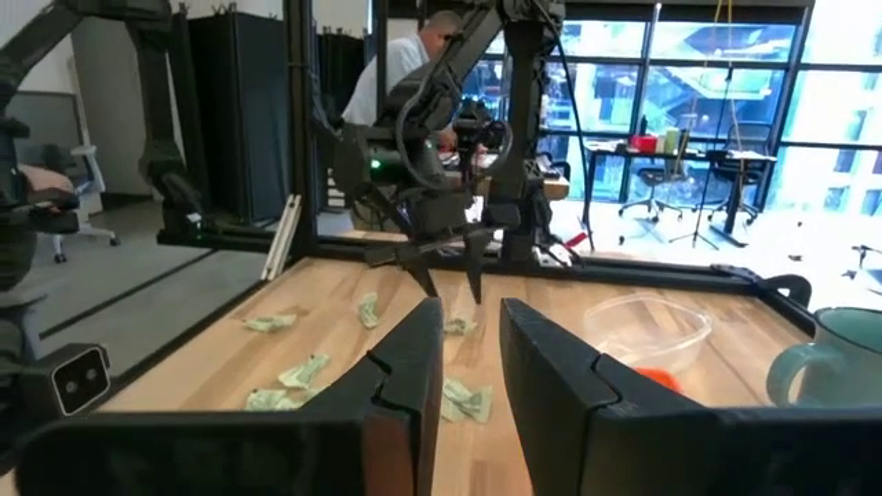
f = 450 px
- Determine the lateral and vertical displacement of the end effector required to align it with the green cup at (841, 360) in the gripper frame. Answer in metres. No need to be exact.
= right: 0.30 / down: 0.15
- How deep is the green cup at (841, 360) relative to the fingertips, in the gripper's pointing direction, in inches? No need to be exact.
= 8
